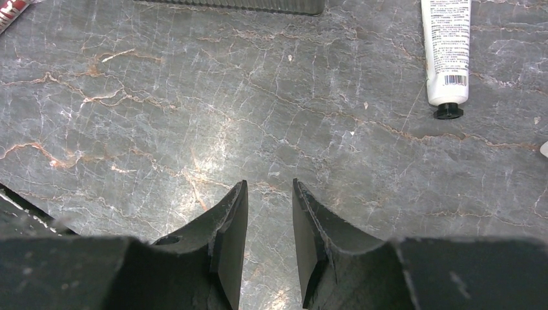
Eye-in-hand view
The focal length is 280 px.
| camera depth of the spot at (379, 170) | 217 millimetres |
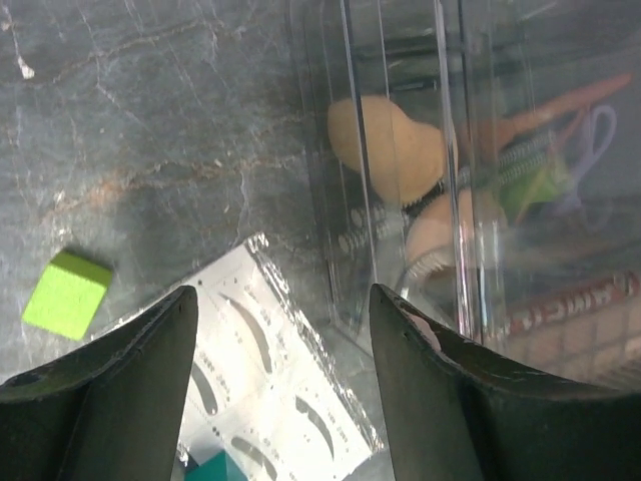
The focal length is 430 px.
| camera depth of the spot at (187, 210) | 197 millimetres |
